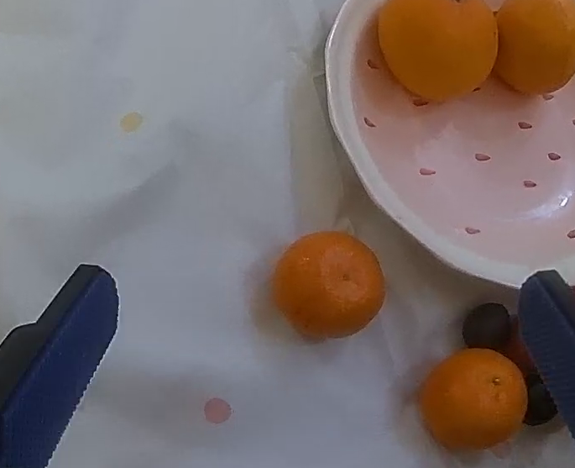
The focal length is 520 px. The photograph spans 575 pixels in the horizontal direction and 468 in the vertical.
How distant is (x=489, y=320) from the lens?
8.49 inches

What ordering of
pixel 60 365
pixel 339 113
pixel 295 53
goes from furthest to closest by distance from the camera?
pixel 295 53 > pixel 339 113 > pixel 60 365

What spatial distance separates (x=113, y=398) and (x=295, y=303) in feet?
0.260

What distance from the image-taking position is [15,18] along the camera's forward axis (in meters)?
0.209

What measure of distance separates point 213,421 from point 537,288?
134 millimetres

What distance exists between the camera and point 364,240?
0.741ft

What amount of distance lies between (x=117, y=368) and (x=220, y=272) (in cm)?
5.7

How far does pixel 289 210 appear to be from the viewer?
22.2 centimetres

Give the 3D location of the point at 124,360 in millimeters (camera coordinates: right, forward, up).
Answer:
(-62, 188, -50)

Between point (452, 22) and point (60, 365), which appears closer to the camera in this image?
point (60, 365)

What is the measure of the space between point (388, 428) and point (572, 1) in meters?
0.231

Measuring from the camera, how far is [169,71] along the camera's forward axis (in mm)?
221

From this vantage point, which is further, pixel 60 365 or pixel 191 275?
pixel 191 275

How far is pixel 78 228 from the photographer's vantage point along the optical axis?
0.194 metres

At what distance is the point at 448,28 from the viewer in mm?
213

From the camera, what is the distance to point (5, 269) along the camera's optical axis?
0.183 m

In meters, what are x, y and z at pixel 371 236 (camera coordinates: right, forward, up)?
(0.037, 0.227, -0.001)

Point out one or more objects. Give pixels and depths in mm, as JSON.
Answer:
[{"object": "pink plate", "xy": [557, 209], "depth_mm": 247}]
